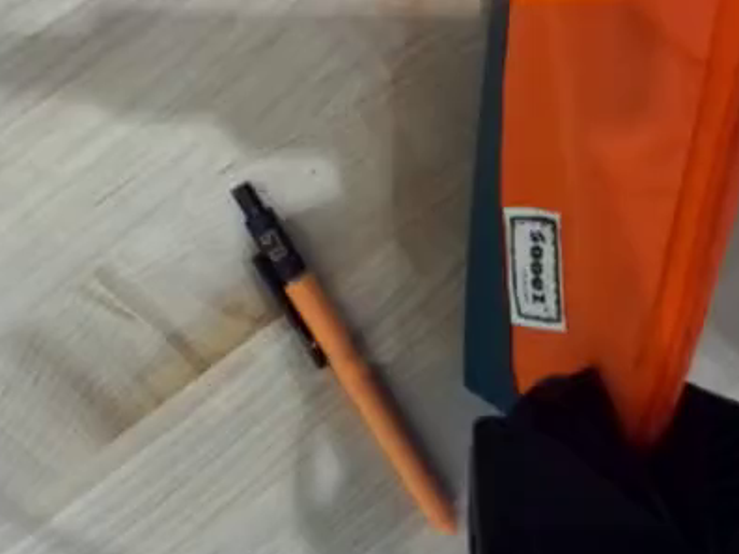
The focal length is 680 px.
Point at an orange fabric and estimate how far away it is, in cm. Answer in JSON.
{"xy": [637, 71], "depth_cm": 16.5}
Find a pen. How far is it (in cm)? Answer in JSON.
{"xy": [288, 278], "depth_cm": 21.8}
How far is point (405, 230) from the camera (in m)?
0.234
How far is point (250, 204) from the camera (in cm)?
21.2
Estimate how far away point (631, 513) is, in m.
0.136
